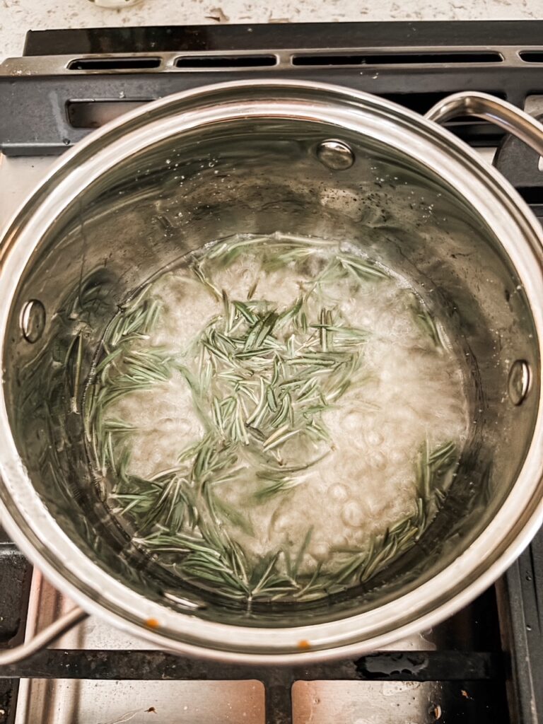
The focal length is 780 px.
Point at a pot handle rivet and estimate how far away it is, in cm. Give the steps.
Location: (518, 382)
Endpoints: (516, 404), (520, 360)
Size in pixels = √((520 − 516)² + (404 − 360)²) = 44 px
True size ≈ 1.8 cm
Distance = focal length × true size ÷ size in pixels = 780 × 1.8 ÷ 44 = 31.9 cm
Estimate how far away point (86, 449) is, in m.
0.36
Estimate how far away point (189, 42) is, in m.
0.38
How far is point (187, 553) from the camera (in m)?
0.34
